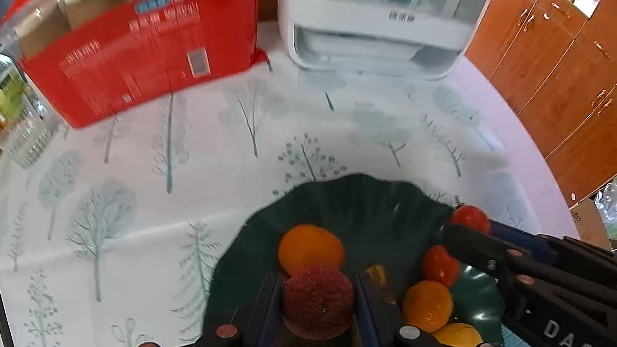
Is the breadth of the lychee smaller than 0.7 inches? (yes/no)
No
Of the red package and the lychee, which sits deeper in the scene?
red package
Straight-line distance, the white appliance seen at (385,5) to the plate seen at (358,197), in inches? Just the number.
8.3
What's the distance from my viewpoint to the white appliance, in inches? Just the number.
8.4
